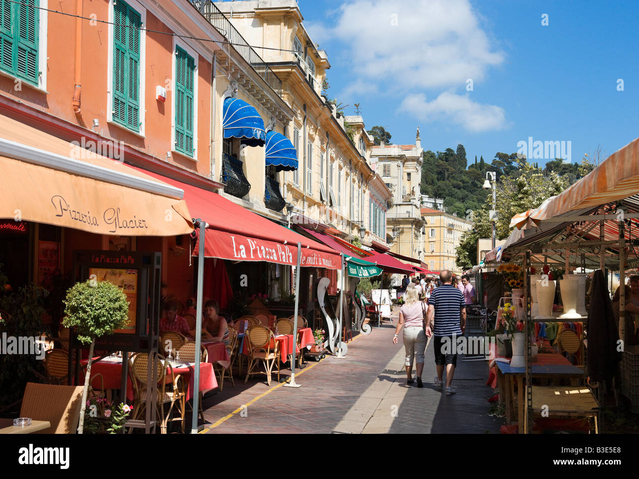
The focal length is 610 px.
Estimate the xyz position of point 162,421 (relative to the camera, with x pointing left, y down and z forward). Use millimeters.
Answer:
(1680, 1950, 6524)

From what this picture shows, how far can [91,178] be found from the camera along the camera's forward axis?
185 inches

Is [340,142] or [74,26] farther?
[340,142]

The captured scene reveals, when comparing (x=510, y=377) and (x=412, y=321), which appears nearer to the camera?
(x=510, y=377)

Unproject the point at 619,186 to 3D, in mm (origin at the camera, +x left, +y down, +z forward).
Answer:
(-1922, -341, 3892)

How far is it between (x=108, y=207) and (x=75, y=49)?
16.5 ft

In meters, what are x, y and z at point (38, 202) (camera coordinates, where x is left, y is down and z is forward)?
(1.81, -0.24, 3.91)

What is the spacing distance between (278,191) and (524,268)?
538 inches

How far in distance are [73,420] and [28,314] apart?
195cm

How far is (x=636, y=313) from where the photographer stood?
789 centimetres

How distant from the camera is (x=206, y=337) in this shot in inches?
363

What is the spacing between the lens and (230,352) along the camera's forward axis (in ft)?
30.9

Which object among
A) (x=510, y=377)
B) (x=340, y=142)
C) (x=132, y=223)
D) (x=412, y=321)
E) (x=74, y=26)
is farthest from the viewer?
(x=340, y=142)

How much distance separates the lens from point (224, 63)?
48.2ft

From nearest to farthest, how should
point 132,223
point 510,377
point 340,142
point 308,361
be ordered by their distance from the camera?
1. point 132,223
2. point 510,377
3. point 308,361
4. point 340,142

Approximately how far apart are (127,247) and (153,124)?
7.70ft

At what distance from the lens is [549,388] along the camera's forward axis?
21.9ft

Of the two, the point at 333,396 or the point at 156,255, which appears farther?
the point at 333,396

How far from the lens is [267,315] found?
41.4 ft

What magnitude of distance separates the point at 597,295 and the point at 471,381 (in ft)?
19.2

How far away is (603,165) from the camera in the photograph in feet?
11.6

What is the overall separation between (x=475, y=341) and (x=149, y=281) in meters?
11.7

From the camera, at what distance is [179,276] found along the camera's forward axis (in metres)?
12.6
